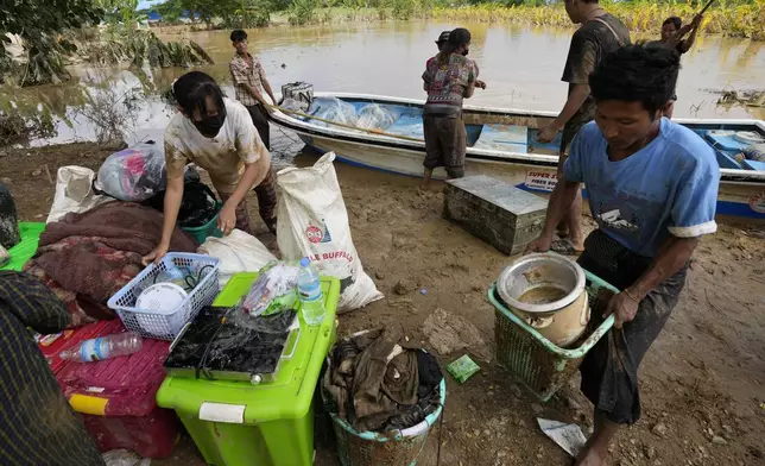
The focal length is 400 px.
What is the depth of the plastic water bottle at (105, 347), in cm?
183.4
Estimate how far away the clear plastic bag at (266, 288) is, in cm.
189.9
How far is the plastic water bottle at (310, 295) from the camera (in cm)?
179.7
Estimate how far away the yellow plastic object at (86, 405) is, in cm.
165.3
